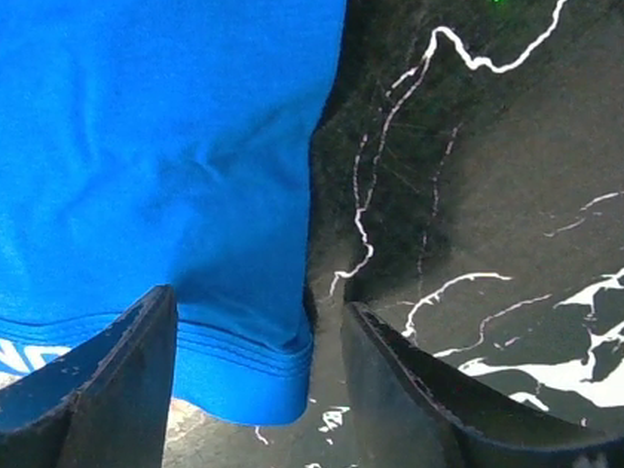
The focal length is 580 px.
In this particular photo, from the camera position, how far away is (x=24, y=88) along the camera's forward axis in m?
0.125

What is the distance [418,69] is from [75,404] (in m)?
0.092

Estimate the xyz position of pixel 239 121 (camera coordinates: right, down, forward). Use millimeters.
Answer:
(-16, -24, 125)

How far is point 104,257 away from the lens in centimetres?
14.8

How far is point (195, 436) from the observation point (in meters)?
0.186

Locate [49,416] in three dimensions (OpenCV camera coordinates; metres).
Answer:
(-0.033, 0.023, 0.071)

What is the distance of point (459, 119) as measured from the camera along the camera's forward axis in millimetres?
128

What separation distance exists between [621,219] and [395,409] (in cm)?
7.8

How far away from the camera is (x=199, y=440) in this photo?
18.7 cm

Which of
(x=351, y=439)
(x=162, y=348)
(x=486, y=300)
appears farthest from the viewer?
(x=351, y=439)

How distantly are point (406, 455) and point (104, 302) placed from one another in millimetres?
101

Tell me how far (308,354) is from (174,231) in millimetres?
49

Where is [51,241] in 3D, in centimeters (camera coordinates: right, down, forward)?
(-6.8, 0.2, 14.7)

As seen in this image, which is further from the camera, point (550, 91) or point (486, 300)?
point (486, 300)

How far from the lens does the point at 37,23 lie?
117 mm

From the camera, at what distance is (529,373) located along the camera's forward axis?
15.9 cm

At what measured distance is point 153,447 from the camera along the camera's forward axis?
117 millimetres

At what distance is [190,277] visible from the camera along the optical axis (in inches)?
5.78

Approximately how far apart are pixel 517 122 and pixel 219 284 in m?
0.079

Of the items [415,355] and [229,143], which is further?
[229,143]

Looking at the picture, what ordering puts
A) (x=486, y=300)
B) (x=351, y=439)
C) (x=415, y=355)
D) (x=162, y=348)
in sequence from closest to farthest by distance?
(x=415, y=355)
(x=162, y=348)
(x=486, y=300)
(x=351, y=439)

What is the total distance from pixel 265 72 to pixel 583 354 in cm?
10.8

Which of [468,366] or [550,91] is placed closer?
[550,91]
